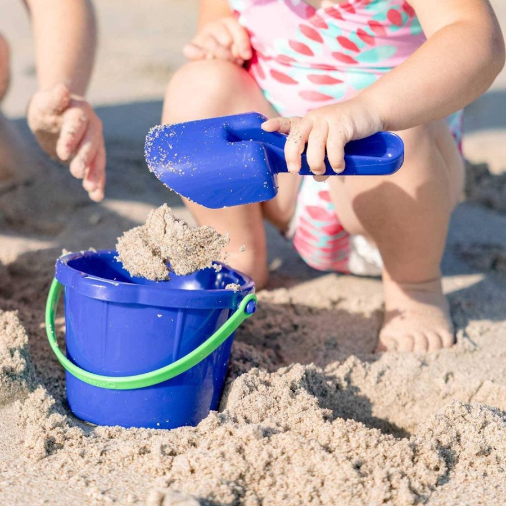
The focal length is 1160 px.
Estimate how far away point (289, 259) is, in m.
1.39
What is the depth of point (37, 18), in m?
1.28
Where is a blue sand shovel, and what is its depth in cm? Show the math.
Pixel: (245, 159)
Opposite edges: (147, 159), (403, 157)
Size in pixels = √((403 - 147)² + (159 - 157)²) = 256 px
Physical size ≈ 21.3 cm
Distance from the camera = focal length · physical size / size in pixels = 1160 · 21.3 / 256 = 96.5 cm
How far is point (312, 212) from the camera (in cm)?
124.1
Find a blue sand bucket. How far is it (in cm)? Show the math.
Pixel: (145, 340)
Opposite edges: (48, 331), (230, 347)
Size in pixels = √((230 - 48)² + (347 - 331)²) = 183 px
Physical size ≈ 15.0 cm
Distance from the camera = focal length · physical size / size in pixels = 1160 · 15.0 / 183 = 95.1 cm
